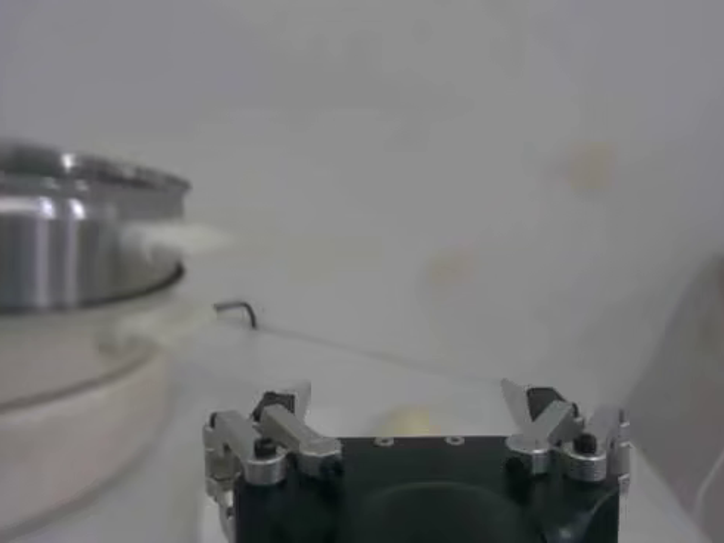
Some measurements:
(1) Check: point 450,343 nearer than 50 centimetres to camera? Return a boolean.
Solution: False
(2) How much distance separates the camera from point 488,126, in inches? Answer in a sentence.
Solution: From where the picture was taken, point 488,126 is about 25.2 inches away.
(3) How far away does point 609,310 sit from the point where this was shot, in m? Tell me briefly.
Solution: Point 609,310 has a depth from the camera of 0.646 metres.
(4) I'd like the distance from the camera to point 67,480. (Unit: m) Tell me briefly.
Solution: Along the camera's viewing axis, point 67,480 is 0.324 metres out.
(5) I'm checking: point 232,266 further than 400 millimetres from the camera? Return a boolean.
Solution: True
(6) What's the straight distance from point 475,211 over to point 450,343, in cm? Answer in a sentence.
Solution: The actual distance between point 475,211 and point 450,343 is close to 19.0 centimetres.
